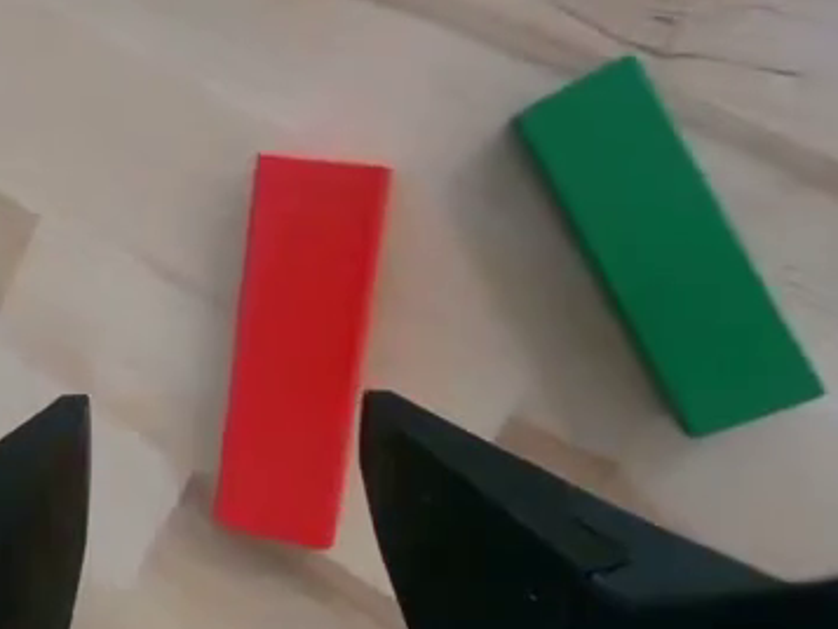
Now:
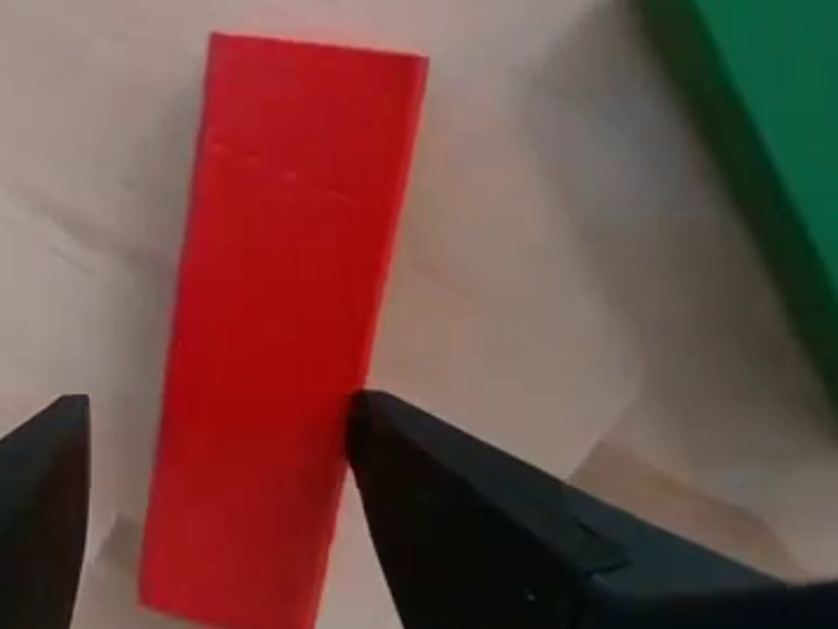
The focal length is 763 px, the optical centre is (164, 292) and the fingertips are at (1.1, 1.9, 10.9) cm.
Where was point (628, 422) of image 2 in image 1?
[527, 400]
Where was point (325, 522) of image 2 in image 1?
[340, 462]
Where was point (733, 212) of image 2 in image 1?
[582, 266]
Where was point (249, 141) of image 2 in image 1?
[279, 221]
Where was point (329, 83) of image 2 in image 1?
[326, 184]
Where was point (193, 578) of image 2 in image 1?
[248, 502]
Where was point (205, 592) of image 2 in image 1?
[256, 512]
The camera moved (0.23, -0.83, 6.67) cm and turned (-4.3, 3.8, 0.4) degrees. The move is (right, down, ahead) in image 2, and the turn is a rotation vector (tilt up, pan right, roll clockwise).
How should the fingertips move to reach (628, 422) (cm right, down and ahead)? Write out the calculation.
Same point in image 1: (527, 400)
Lens distortion: small
Corrected for the turn = (527, 400) rotated by (4.3, -3.8, -0.4) degrees = (465, 338)
Parallax in x = 465 - 628 = -163 px
Pixels from centre = 465 - 164 = 301 px
Depth = (focal length * move right - pixels from centre * move ahead) / parallax = (763 * 0.23 - 301 * 6.67) / (-163) = (175.49 - 2007.67) / (-163) = -1832.18 / (-163) = 11.2 cm
Right of the camera = (x - centre x) * depth / focal length = (628 - 164) * 11.2 / 763 = 6.8 cm
Down from the camera = (y - centre y) * depth / focal length = (422 - 292) * 11.2 / 763 = 1.9 cm
From the fingertips = (right, down, depth) - fingertips = (6.8, 1.9, 11.2) - (1.1, 1.9, 10.9) = (5.7, 0.0, 0.3) cm
Is that point where the fingertips would close? no
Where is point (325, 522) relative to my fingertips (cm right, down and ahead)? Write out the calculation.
Same point in image 1: (340, 462)
Lens distortion: small
Corrected for the turn = (340, 462) rotated by (4.3, -3.8, -0.4) degrees = (286, 400)
Parallax in y = 400 - 522 = -122 px
Pixels from centre = 400 - 292 = 108 px
Depth = (focal length * move down - pixels from centre * move ahead) / parallax = (763 * (-0.83) - 108 * 6.67) / (-122) = (-633.29 - 720.36) / (-122) = -1353.65 / (-122) = 11.1 cm
Right of the camera = (x - centre x) * depth / focal length = (325 - 164) * 11.1 / 763 = 2.3 cm
Down from the camera = (y - centre y) * depth / focal length = (522 - 292) * 11.1 / 763 = 3.3 cm
From the fingertips = (right, down, depth) - fingertips = (2.3, 3.3, 11.1) - (1.1, 1.9, 10.9) = (1.2, 1.4, 0.2) cm
Is that point where the fingertips would close? maybe
